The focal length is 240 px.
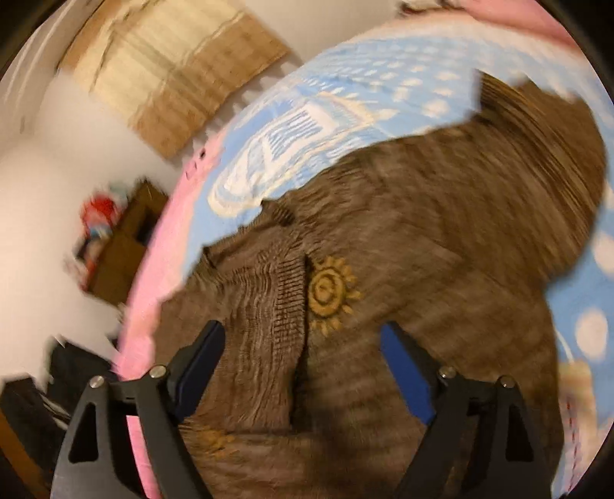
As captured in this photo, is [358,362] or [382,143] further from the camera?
[382,143]

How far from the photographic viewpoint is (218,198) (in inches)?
18.33

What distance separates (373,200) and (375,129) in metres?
0.162

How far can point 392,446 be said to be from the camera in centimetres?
8.2

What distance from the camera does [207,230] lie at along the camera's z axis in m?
0.415

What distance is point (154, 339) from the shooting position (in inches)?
12.30

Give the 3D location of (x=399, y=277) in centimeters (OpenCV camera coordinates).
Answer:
(5.5, 0.8, 12.0)

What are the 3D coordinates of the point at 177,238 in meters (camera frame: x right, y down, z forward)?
(-0.298, -0.060, 0.530)

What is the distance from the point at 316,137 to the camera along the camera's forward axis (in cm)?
33.3

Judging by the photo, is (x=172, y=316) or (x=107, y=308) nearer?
(x=172, y=316)

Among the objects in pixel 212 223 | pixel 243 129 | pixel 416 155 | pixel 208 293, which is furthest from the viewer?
pixel 243 129

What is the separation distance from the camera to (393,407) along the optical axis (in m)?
0.092

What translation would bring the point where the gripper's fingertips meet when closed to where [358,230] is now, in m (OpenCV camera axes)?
(0.039, -0.058, 0.023)

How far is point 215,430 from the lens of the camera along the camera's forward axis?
152mm

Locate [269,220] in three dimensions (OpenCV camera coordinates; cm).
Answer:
(-3.0, -4.3, 23.8)

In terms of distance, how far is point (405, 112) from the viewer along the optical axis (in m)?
0.230

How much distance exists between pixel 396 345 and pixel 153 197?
2379 mm

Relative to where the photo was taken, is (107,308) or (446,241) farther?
(107,308)

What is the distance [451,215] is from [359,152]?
111mm

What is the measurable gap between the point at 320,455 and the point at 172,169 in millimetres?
2454

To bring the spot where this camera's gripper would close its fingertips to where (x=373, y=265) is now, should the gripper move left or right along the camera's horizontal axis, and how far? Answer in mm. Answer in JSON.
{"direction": "right", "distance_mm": 43}

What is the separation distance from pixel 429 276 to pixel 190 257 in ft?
1.287

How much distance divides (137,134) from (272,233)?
90.99 inches

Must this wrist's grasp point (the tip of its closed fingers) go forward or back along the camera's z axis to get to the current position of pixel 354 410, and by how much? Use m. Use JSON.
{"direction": "back", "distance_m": 0.026}

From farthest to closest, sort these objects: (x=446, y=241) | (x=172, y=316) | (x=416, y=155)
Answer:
(x=172, y=316) → (x=416, y=155) → (x=446, y=241)

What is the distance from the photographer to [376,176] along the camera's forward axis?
0.163 meters

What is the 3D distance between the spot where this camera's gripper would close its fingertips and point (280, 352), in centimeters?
3.4
